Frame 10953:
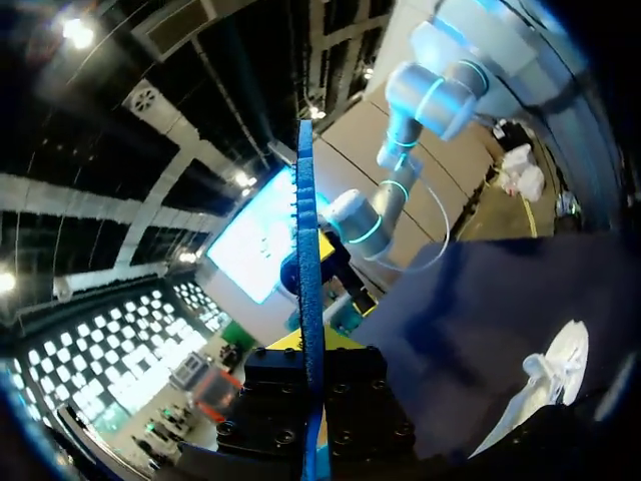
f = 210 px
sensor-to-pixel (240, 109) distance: 4.25 m.
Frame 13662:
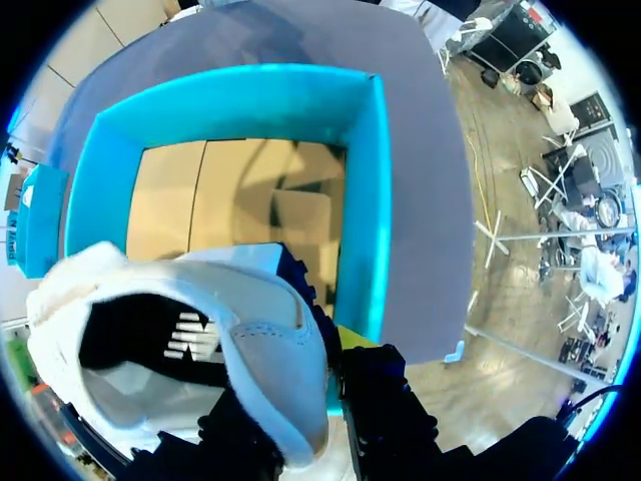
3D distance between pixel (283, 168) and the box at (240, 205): 0.08 m.
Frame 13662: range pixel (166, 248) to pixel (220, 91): 0.22 m.
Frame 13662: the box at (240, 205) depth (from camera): 0.27 m.
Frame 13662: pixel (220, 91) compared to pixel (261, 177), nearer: Pixel (220, 91).
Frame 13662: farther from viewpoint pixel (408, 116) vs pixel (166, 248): Pixel (408, 116).
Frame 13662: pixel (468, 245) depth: 0.29 m.
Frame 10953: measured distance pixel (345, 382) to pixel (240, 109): 5.76 m.
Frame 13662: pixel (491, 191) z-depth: 1.17 m.
